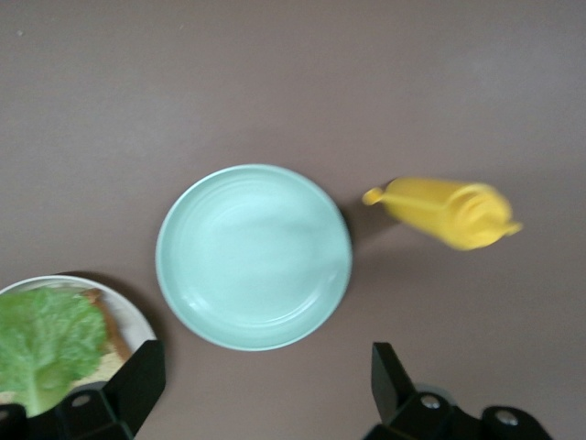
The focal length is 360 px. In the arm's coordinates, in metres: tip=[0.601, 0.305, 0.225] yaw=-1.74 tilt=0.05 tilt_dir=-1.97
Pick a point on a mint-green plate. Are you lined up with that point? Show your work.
Mint-green plate: at (255, 249)
Going straight down, the gripper lands at: (272, 250)
Offset right in the image ≈ -0.019 m
Offset up in the image ≈ 0.001 m
Image right, in the arm's axes = (cos(yaw), sin(yaw)) = (cos(-1.74), sin(-1.74)) = (-0.168, -0.986)
Image up, in the arm's axes = (-sin(yaw), cos(yaw)) = (0.986, -0.168)
Move = offset right × image right + offset up × image up = -0.019 × (-0.168, -0.986) + 0.001 × (0.986, -0.168) = (0.004, 0.019) m
Target = tip + move = (0.601, 0.305) + (0.004, 0.019) = (0.605, 0.324) m
Distance to move = √(0.004² + 0.019²) = 0.019 m
Lined up (within 0.02 m)? 0.019 < 0.02, so yes
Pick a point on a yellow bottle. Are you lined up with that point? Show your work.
Yellow bottle: at (464, 214)
Going straight down, the gripper lands at: (272, 250)
Offset right in the image ≈ 0.134 m
Offset up in the image ≈ 0.050 m
Image right, in the arm's axes = (cos(yaw), sin(yaw)) = (cos(-1.74), sin(-1.74)) = (-0.168, -0.986)
Image up, in the arm's axes = (-sin(yaw), cos(yaw)) = (0.986, -0.168)
Move = offset right × image right + offset up × image up = 0.134 × (-0.168, -0.986) + 0.050 × (0.986, -0.168) = (0.027, -0.141) m
Target = tip + move = (0.601, 0.305) + (0.027, -0.141) = (0.628, 0.164) m
Distance to move = √(0.027² + (-0.141)²) = 0.144 m
Lined up (within 0.02 m)? 0.144 ≥ 0.02, so no
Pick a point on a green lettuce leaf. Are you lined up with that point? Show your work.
Green lettuce leaf: at (51, 329)
Going straight down, the gripper lands at: (272, 250)
Offset right in the image ≈ -0.224 m
Offset up in the image ≈ -0.069 m
Image right, in the arm's axes = (cos(yaw), sin(yaw)) = (cos(-1.74), sin(-1.74)) = (-0.168, -0.986)
Image up, in the arm's axes = (-sin(yaw), cos(yaw)) = (0.986, -0.168)
Move = offset right × image right + offset up × image up = -0.224 × (-0.168, -0.986) + (-0.069) × (0.986, -0.168) = (-0.030, 0.232) m
Target = tip + move = (0.601, 0.305) + (-0.030, 0.232) = (0.571, 0.537) m
Distance to move = √((-0.030)² + 0.232²) = 0.234 m
Lined up (within 0.02 m)? 0.234 ≥ 0.02, so no
